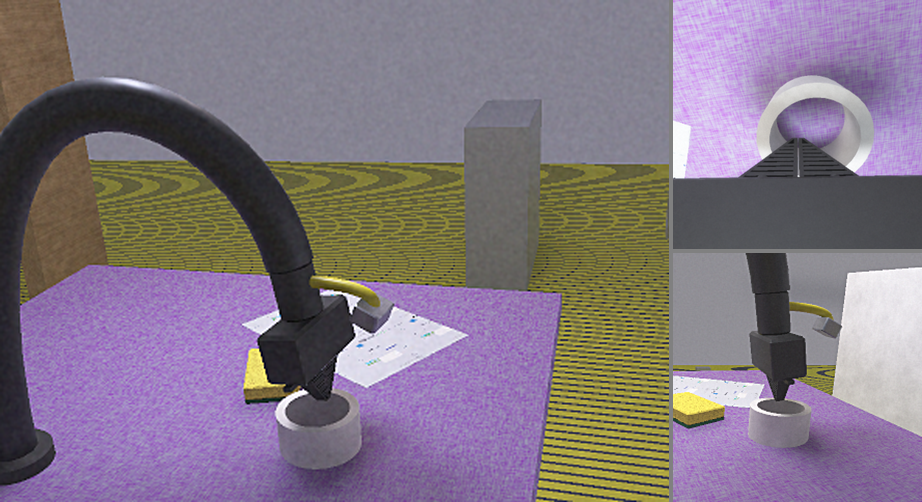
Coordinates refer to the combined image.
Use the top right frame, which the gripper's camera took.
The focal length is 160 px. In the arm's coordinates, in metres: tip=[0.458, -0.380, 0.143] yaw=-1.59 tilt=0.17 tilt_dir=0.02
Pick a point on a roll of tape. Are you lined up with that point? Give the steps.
Roll of tape: at (851, 133)
Where the gripper would land: (798, 119)
Error right in the image ~ 0.052 m
Error up in the image ~ -0.005 m
Image right, in the arm's axes = (cos(yaw), sin(yaw)) = (cos(-1.59), sin(-1.59)) = (-0.019, -1.000)
Image up, in the arm's axes = (-sin(yaw), cos(yaw)) = (1.000, -0.019)
Move = error right * image right + error up * image up = 0.052 * (-0.019, -1.000) + (-0.005) * (1.000, -0.019) = (-0.006, -0.052) m
Goal = tip + move = (0.458, -0.380) + (-0.006, -0.052) = (0.452, -0.432) m
Length of the move = sqrt((-0.006)**2 + (-0.052)**2) = 0.052 m
Lined up (within 0.02 m)? 0.052 >= 0.02, so no
